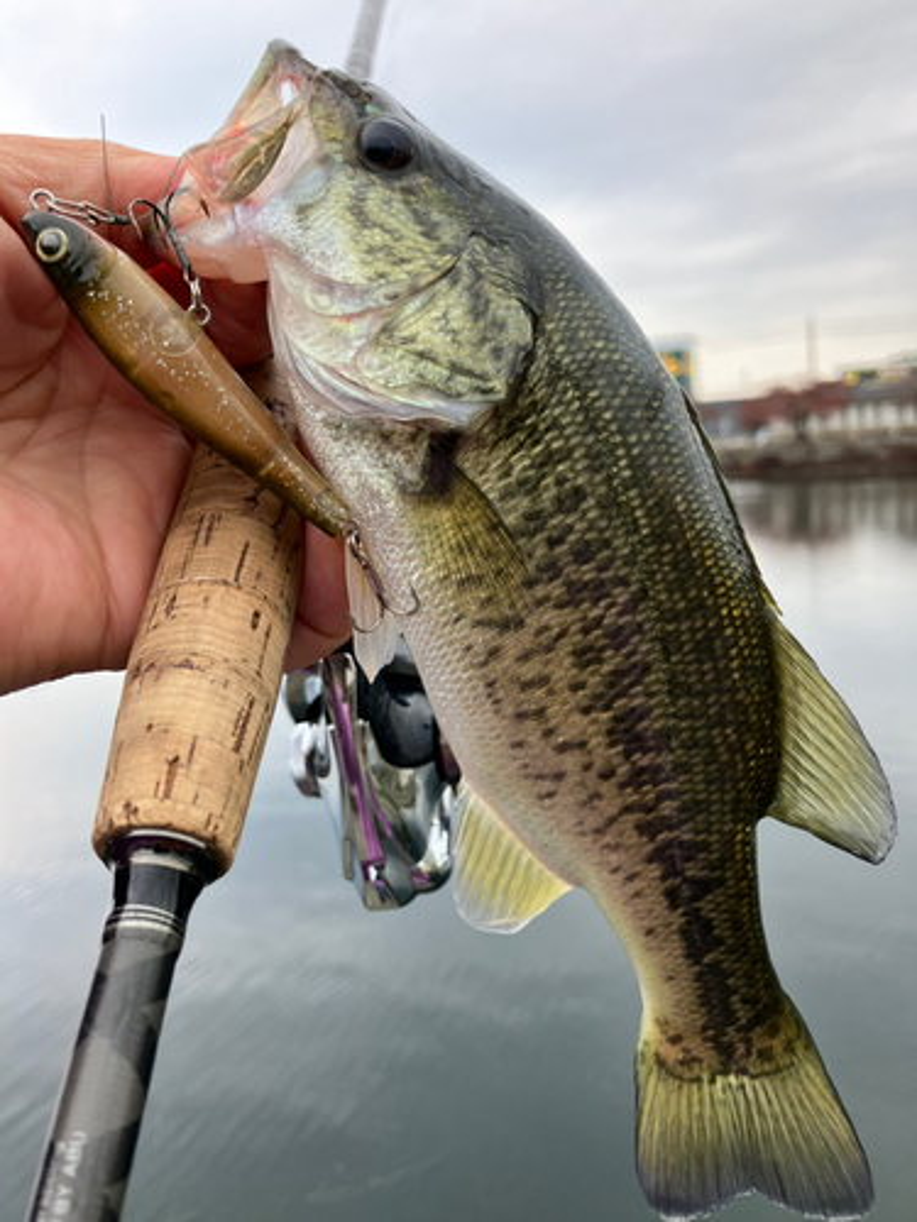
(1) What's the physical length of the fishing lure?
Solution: 3.8 inches
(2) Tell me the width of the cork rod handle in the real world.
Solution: 1.2 inches
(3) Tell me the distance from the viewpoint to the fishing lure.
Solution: 9.5 inches
